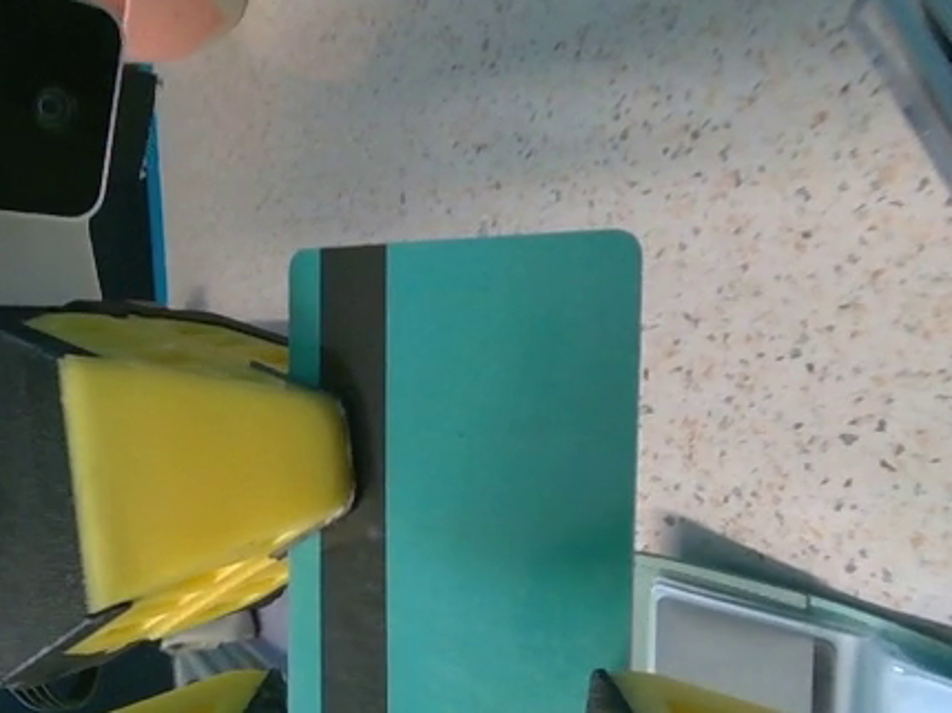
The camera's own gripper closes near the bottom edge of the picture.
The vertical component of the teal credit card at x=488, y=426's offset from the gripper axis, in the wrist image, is 0.021 metres up.
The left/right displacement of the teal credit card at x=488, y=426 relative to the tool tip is 0.006 metres right.
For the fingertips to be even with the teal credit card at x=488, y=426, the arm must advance 0.026 metres.
